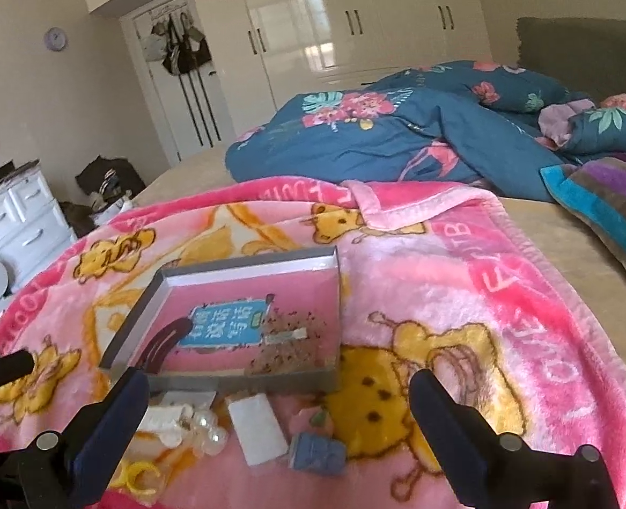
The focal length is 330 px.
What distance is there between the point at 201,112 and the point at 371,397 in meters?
3.496

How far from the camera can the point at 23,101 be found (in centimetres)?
135.5

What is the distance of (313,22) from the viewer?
218.2 centimetres

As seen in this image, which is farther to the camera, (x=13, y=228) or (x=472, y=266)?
(x=13, y=228)

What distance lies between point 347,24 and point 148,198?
2.150m

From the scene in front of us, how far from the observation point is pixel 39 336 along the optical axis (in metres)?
0.463

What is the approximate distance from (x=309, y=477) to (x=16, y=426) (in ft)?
1.471

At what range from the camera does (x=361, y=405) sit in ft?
0.965

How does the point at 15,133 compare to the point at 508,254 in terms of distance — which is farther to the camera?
the point at 15,133

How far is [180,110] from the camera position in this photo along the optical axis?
10.167 ft

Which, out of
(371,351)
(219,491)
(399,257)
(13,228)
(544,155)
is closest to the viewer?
(219,491)

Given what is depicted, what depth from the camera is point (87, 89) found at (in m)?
2.030

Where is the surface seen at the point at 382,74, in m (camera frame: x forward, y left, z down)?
(2.399, -0.604, -1.490)

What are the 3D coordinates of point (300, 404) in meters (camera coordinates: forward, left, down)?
(0.306, 0.010, 0.149)

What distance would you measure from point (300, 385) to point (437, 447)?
24.1 centimetres

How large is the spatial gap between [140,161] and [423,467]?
334.5 centimetres

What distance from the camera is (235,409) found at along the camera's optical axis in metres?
0.285

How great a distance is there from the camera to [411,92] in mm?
627

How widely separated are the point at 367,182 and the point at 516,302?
0.390 metres

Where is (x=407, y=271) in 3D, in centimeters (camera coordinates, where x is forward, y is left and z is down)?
(44.1, -13.1, 2.2)

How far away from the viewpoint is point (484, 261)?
1.319 feet

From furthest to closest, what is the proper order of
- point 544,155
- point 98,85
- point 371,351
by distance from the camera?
point 98,85 > point 544,155 > point 371,351
